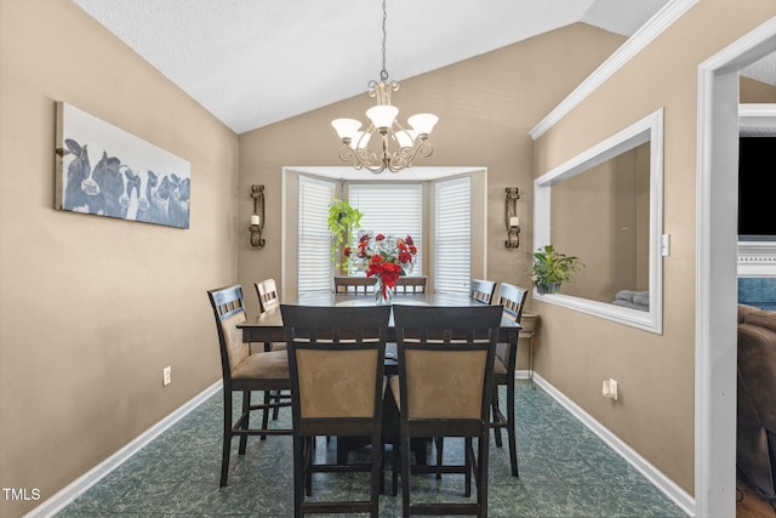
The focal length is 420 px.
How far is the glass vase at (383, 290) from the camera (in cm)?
294.1
